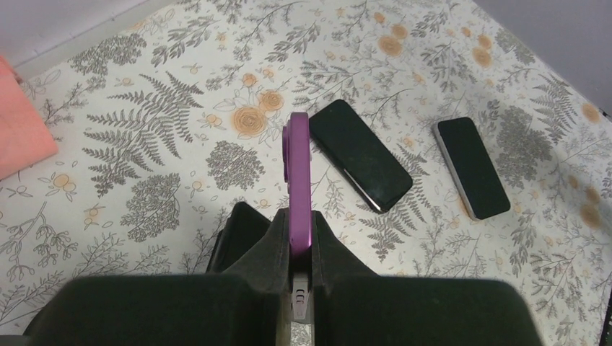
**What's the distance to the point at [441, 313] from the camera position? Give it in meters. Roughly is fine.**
0.03 meters, roughly.

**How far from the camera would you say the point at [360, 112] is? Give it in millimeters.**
I'd say 418 millimeters.

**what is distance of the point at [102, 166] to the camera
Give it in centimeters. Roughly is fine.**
Close to 31 centimeters.

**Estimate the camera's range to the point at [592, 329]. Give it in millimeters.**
Approximately 404 millimeters.

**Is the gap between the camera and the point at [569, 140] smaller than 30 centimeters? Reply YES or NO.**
NO.

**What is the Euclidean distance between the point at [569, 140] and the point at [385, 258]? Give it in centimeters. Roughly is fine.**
I'd say 42 centimeters.

